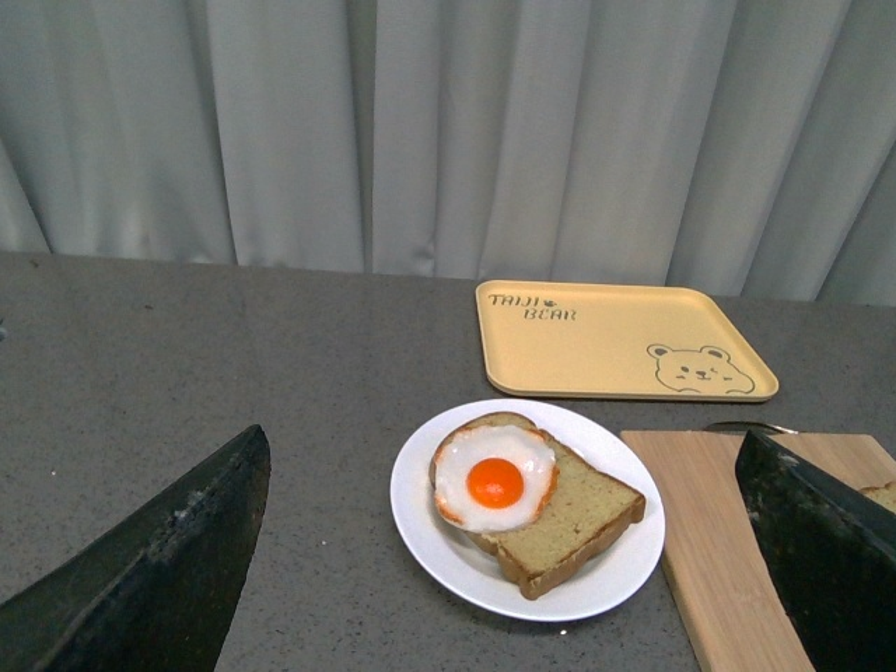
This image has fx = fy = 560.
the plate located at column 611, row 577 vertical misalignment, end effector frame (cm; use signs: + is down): 24.6
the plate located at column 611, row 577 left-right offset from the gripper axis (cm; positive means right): 9.7
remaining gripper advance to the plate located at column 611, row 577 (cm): 15.9
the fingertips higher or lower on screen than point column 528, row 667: higher
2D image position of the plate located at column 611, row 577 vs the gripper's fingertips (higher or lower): lower
